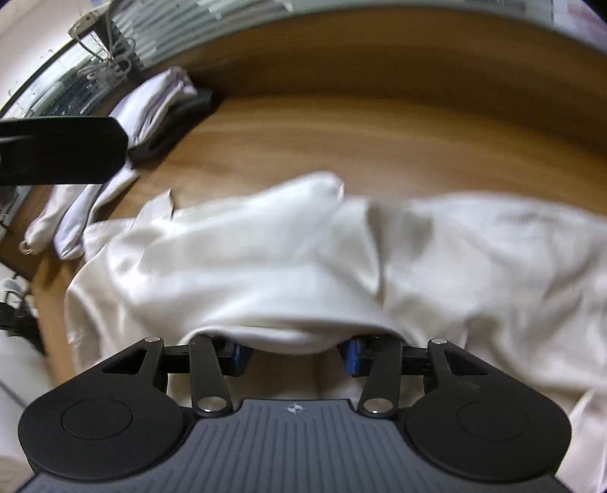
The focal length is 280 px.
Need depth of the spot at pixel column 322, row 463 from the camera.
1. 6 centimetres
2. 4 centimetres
2. 4 centimetres
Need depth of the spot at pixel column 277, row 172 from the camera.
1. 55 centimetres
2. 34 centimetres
2. 34 centimetres
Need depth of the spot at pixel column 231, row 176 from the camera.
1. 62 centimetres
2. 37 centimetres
2. 37 centimetres
